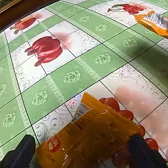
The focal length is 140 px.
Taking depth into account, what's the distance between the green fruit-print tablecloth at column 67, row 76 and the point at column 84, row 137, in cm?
9.4 cm.
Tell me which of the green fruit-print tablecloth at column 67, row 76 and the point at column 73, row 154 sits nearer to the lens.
The point at column 73, row 154.
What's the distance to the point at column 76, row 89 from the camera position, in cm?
16.5 cm.
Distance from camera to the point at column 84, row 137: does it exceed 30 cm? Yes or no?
No.
